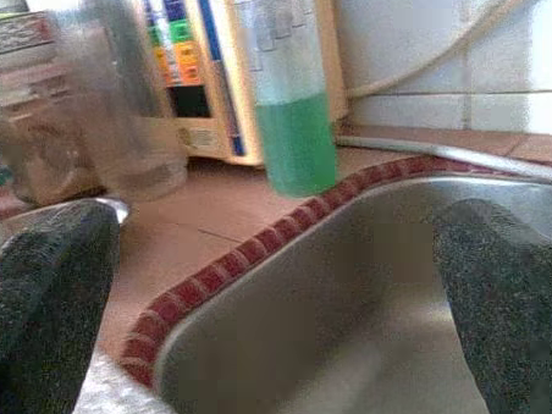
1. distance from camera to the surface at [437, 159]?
43.7 centimetres
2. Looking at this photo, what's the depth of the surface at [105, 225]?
9.3 centimetres
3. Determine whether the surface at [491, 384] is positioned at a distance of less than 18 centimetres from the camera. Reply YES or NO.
YES
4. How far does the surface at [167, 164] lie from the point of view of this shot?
48.3 centimetres
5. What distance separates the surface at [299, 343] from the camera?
38.7 centimetres
